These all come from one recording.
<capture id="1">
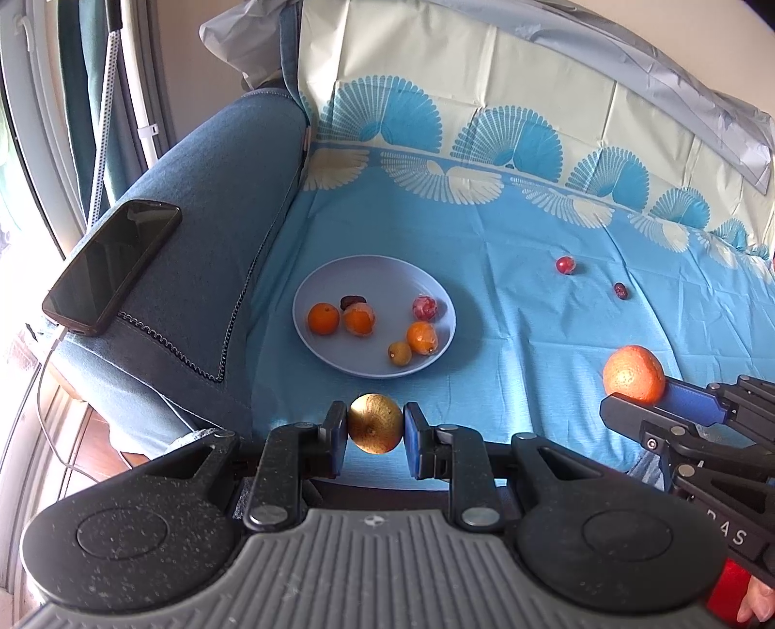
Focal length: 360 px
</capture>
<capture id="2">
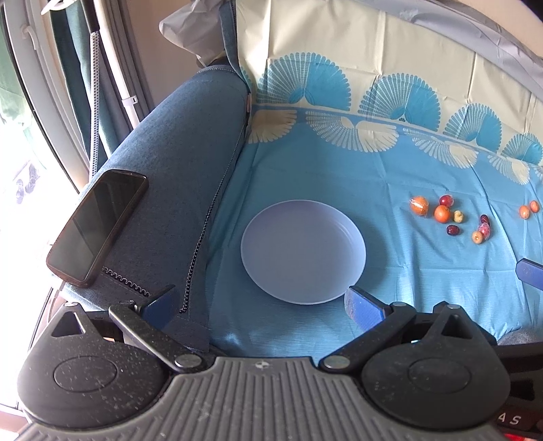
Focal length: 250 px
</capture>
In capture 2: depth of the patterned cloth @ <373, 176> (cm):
52.9
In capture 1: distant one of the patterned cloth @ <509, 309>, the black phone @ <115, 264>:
patterned cloth
